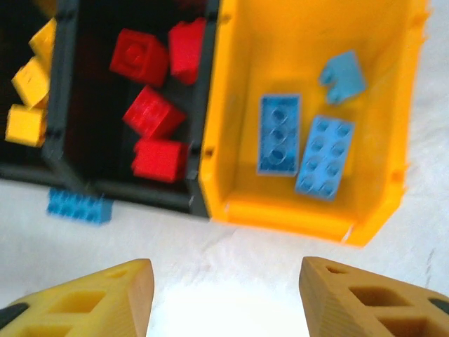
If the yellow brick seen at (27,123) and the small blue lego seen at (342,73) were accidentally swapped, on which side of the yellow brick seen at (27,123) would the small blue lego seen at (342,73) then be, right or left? left
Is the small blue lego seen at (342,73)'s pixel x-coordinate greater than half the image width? yes
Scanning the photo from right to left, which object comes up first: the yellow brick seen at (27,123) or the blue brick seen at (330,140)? the blue brick
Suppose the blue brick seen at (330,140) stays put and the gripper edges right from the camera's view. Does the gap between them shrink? yes
